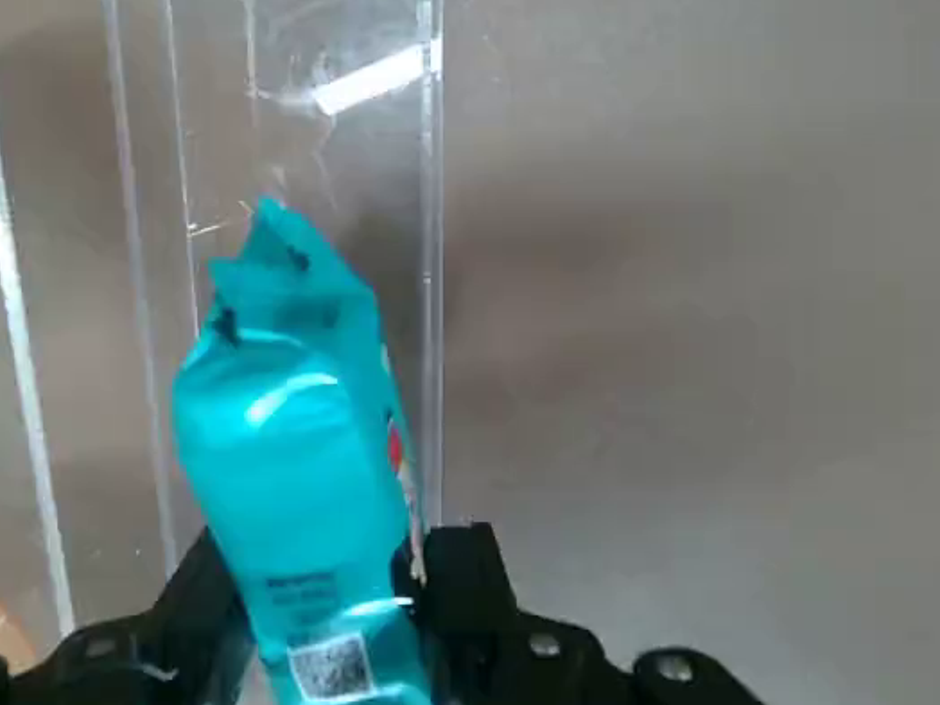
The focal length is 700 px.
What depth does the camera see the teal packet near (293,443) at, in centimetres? 9.9
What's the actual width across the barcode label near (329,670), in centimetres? 1.2
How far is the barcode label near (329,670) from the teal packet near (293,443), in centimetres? 4.2
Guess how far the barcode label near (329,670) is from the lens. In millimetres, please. 112
